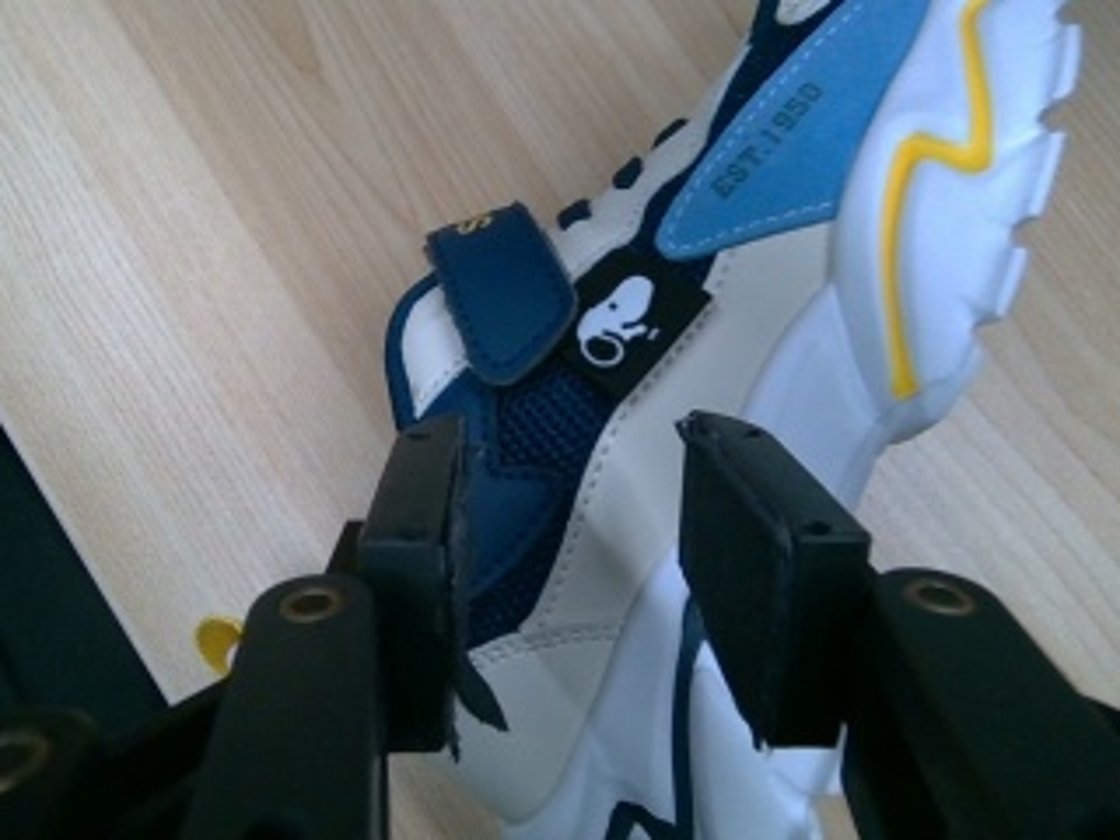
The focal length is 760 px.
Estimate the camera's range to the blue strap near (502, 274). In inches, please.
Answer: 5.3
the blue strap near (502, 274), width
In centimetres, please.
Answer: 2.0
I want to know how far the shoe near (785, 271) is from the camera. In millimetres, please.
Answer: 124
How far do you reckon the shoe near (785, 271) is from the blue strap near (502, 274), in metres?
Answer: 0.048
